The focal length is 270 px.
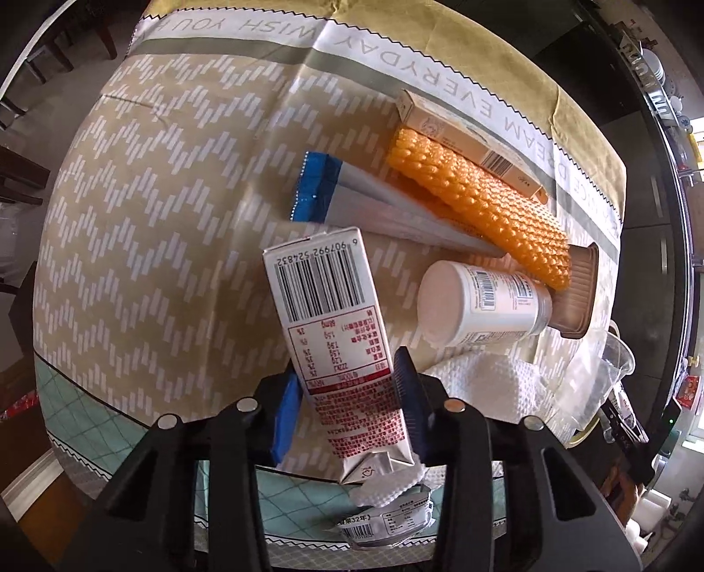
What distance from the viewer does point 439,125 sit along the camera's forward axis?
4.66 inches

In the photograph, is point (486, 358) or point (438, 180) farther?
point (486, 358)

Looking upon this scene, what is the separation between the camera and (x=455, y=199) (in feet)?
0.399

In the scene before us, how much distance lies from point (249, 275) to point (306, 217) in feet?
0.146

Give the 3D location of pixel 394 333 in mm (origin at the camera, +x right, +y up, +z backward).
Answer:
(27, -27, -161)

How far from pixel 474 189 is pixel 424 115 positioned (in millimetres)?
46

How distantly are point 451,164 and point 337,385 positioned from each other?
0.115m

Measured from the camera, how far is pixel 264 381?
0.093 m

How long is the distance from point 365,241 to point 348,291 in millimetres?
63

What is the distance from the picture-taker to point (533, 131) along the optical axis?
185 mm

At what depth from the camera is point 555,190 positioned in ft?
0.626

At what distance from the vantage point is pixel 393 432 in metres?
0.107

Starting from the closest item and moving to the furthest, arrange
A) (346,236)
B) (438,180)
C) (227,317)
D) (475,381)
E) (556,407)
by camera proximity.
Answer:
(346,236) → (438,180) → (227,317) → (475,381) → (556,407)

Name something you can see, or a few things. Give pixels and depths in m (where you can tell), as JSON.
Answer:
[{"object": "white pill bottle", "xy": [480, 304], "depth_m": 0.120}, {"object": "blue-ended wrapper", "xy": [352, 198], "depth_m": 0.134}, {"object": "slim cardboard box", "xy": [467, 141], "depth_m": 0.123}, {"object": "small packet", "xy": [387, 524]}, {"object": "orange bubble wrap roll", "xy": [475, 207], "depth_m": 0.121}, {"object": "brown tray", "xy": [577, 291], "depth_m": 0.131}]

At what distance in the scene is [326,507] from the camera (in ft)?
0.512

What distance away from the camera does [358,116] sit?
0.496 feet

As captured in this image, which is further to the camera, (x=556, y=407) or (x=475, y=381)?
(x=556, y=407)

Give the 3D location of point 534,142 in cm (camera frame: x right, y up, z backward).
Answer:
(17.6, 13.9, -18.5)
